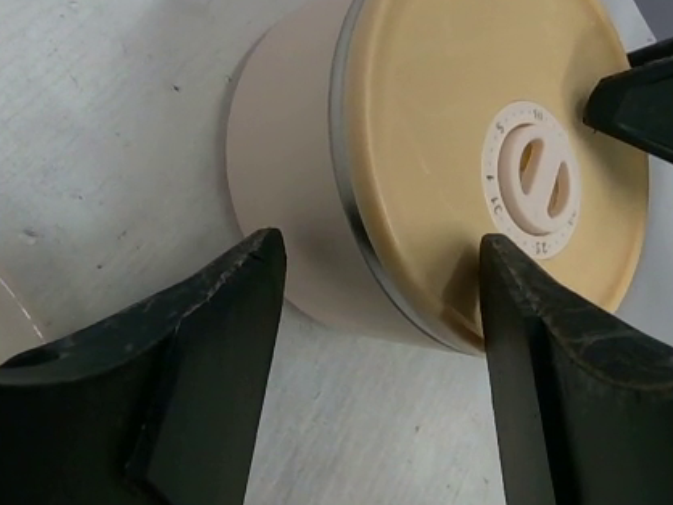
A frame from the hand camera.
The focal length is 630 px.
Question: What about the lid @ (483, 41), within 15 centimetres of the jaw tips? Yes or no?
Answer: yes

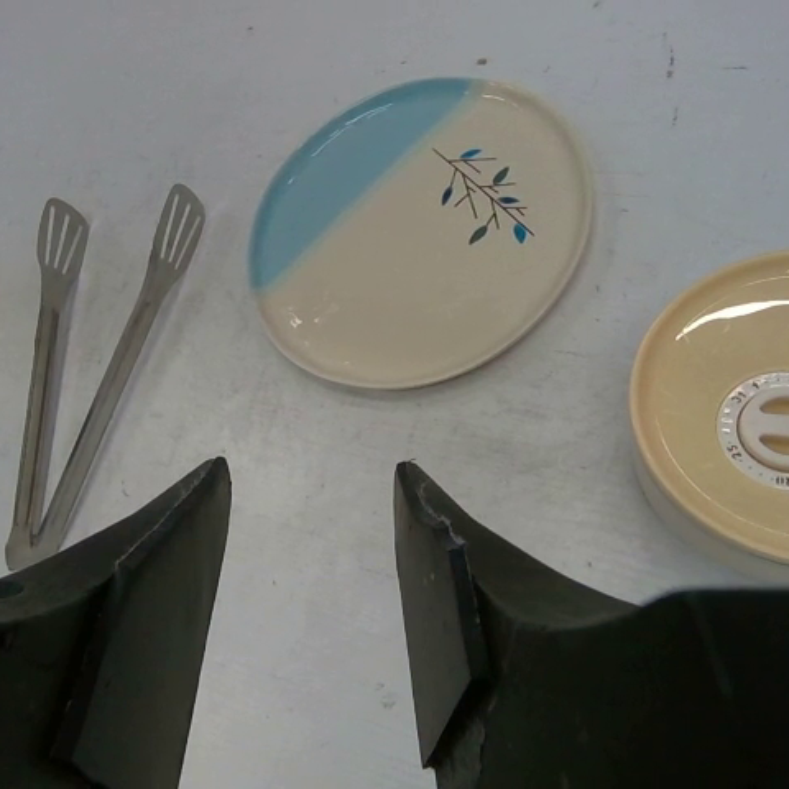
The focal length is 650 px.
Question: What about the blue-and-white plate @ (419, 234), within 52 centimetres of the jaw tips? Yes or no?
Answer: yes

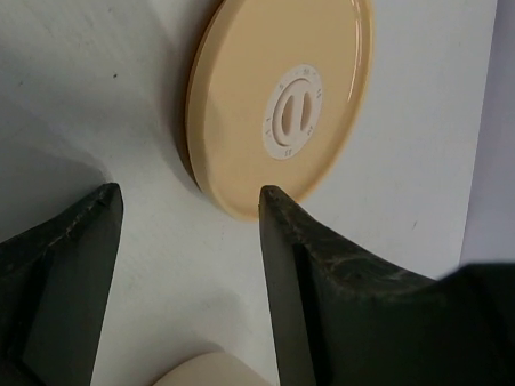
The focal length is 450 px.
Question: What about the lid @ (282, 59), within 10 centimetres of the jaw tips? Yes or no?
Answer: yes

